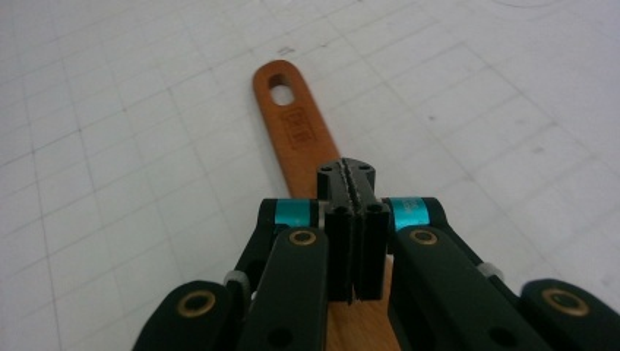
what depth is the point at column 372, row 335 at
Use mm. Approx. 86 millimeters
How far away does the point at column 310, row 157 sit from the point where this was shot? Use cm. Approx. 13.2 centimeters
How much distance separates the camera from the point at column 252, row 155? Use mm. Approx. 142 millimeters
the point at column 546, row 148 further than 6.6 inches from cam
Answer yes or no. No
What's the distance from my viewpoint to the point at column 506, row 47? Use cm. Approx. 15.6 centimeters
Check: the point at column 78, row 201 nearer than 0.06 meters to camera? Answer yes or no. No
